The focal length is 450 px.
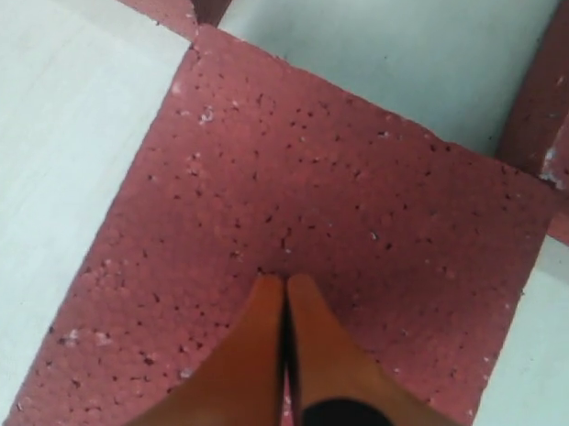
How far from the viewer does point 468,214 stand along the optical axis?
0.407ft

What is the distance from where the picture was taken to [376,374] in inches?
2.91

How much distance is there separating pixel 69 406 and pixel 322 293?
7.1 cm

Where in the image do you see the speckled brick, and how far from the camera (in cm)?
(337, 194), 12.2 cm

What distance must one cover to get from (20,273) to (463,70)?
0.19 metres

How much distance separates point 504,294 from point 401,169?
44 millimetres

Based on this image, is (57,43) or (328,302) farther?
(57,43)

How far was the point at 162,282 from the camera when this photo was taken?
11.9cm

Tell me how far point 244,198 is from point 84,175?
0.09 meters

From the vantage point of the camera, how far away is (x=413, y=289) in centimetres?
12.3

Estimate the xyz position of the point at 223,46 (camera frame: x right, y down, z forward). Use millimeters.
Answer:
(-16, -45, 119)

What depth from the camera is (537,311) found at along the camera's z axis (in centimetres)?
18.4

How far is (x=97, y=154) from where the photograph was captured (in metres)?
0.17

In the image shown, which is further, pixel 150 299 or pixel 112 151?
pixel 112 151

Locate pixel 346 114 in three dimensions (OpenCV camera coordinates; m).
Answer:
(0.017, -0.027, 0.122)

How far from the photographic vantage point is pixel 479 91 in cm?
18.4

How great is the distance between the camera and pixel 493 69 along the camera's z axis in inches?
7.29
